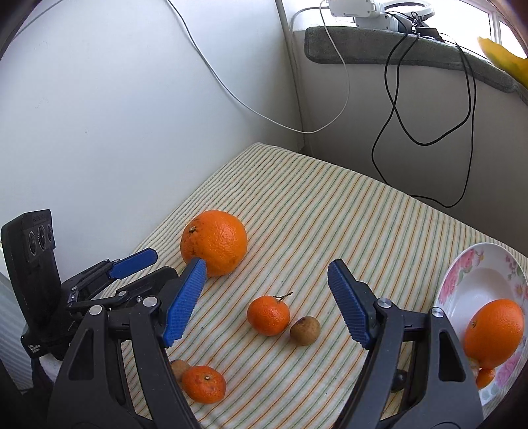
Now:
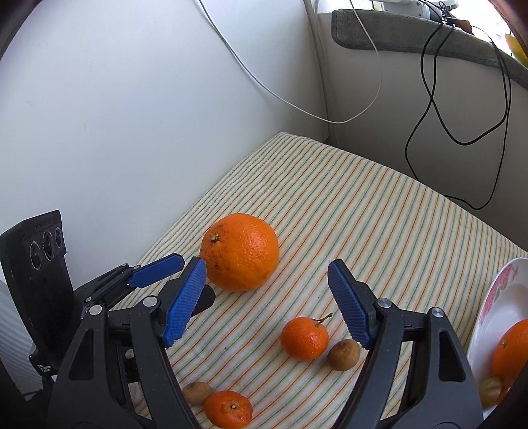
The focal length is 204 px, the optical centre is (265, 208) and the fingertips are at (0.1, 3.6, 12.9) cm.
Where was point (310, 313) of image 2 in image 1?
[275, 294]
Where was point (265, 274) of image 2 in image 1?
[234, 259]
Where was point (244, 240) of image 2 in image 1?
[216, 229]
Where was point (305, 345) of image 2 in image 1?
[267, 318]
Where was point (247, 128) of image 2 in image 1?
[225, 140]
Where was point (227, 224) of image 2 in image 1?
[203, 218]
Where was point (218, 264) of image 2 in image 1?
[194, 249]
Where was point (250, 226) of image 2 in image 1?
[221, 218]
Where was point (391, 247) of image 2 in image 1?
[348, 237]
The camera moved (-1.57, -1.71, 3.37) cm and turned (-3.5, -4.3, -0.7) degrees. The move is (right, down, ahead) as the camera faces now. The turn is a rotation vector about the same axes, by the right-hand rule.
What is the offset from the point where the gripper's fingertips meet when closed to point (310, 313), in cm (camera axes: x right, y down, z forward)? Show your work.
Match in image 1: (275, 294)
Lens distortion: too large to triangulate
Depth by eye ≈ 15.3 cm
Right of the camera ≈ 3.8 cm
Down from the camera ≈ 8.8 cm
Offset = (right, down, depth) − fingertips = (3.8, 8.8, 15.3) − (0.1, 3.6, 12.9) = (3.7, 5.2, 2.4) cm
Would the fingertips close on that exact spot? no
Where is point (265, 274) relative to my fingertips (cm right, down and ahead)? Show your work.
Match in image 1: (234, 259)
Lens distortion: small
With the camera's turn undone = (234, 259) rotated by (3.5, 4.3, 0.7) degrees = (249, 245)
Parallax in y = 245 − 274 = -29 px
Pixels from centre = 245 − 208 = 37 px
Depth = (focal length × move down − pixels from centre × move ahead) ÷ parallax = (204 × (-1.71) − 37 × 3.37) ÷ (-29) = (-348.84 − 124.69) ÷ (-29) = -473.53 ÷ (-29) = 16.3 cm
Right of the camera ≈ 0.0 cm
Down from the camera ≈ 5.5 cm
Offset = (right, down, depth) − fingertips = (0.0, 5.5, 16.3) − (0.1, 3.6, 12.9) = (-0.1, 1.9, 3.4) cm
Would the fingertips close on that exact spot? no
